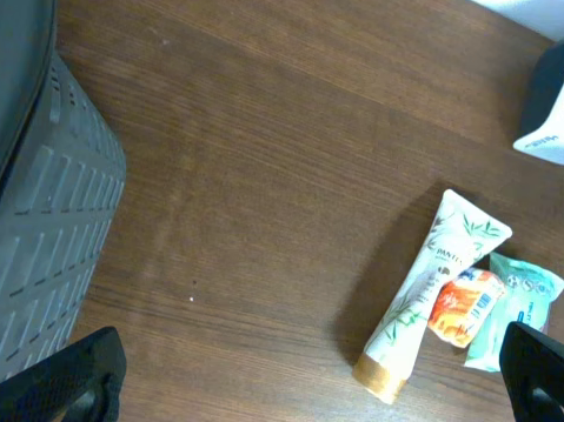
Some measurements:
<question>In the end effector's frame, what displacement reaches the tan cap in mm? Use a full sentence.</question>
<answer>In the end effector's own frame, reaching the tan cap takes a move of 63 mm right, 226 mm down and 175 mm forward.</answer>
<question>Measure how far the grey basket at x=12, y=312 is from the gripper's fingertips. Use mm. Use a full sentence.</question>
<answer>The straight-line distance between the gripper tips and the grey basket at x=12, y=312 is 149 mm.</answer>
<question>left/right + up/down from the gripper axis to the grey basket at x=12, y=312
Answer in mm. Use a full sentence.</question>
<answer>To line the gripper up with the grey basket at x=12, y=312 in its own frame, it should move 131 mm left and 40 mm down.</answer>
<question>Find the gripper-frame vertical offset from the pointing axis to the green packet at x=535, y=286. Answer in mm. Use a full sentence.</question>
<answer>In gripper coordinates, the vertical correction needed to align with the green packet at x=535, y=286 is 163 mm down.</answer>
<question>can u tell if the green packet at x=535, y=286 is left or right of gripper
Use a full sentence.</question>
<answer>To grasp the green packet at x=535, y=286, the jaws have to slide right.</answer>
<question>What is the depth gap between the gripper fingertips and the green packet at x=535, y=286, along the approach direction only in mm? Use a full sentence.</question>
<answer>The gripper's remaining advance to be level with the green packet at x=535, y=286 is 240 mm.</answer>
